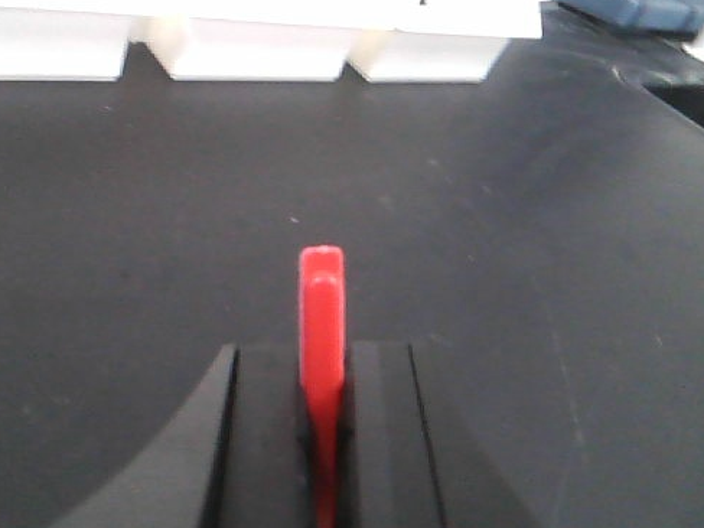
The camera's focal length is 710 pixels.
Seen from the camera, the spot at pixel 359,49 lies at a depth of 517 millimeters.
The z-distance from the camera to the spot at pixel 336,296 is 104 millimeters.
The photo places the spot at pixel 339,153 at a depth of 427 millimeters.
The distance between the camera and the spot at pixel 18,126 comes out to 338 millimeters.
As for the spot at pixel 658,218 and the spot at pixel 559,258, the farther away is the spot at pixel 658,218.
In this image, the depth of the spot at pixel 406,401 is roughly 99 millimeters.
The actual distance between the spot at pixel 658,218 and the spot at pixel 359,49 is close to 243 millimeters.
